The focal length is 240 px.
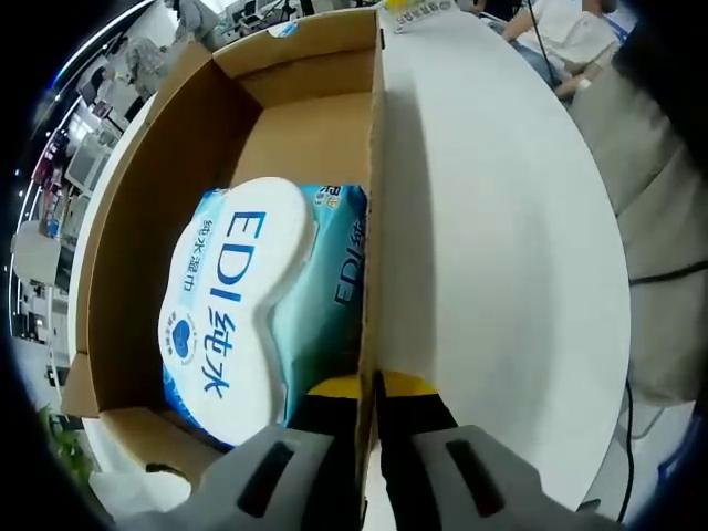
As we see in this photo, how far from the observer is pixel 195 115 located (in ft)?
0.381

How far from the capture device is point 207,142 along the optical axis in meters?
0.138

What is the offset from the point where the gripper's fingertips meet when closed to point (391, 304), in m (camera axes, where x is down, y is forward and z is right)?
(-0.031, 0.006, 0.016)

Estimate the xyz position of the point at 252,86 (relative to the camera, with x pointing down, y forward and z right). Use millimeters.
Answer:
(-180, 156, -113)

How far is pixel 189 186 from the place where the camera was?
0.131 metres

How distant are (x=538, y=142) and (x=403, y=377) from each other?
0.221 meters

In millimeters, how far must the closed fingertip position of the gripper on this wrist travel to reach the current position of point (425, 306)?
46

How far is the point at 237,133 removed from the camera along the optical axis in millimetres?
170

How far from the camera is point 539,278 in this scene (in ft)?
0.401

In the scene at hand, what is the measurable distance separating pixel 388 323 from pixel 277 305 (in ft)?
0.227

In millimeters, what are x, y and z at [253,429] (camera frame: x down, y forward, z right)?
(56, 61, -40)

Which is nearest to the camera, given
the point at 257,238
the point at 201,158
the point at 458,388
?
the point at 257,238

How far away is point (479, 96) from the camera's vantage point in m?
0.165

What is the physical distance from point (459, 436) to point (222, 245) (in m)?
0.110

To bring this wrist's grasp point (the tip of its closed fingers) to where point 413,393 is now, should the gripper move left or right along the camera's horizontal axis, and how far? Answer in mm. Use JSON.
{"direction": "right", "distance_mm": 20}

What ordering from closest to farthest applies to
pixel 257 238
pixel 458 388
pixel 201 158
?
pixel 257 238 < pixel 458 388 < pixel 201 158

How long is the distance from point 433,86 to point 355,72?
7.9 cm

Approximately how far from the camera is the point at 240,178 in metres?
0.166

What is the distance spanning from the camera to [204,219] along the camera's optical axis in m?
0.088

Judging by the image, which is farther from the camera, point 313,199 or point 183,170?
point 183,170

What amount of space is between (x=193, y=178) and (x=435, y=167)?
0.599ft

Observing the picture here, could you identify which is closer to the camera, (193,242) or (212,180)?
(193,242)

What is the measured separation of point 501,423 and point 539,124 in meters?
0.260

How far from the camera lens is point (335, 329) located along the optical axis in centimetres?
9.3

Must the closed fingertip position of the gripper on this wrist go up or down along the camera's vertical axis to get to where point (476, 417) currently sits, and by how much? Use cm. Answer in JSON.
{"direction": "down", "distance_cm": 3.7}

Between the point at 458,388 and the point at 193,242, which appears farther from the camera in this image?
the point at 458,388

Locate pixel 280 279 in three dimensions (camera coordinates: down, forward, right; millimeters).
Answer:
(3, 76, -30)
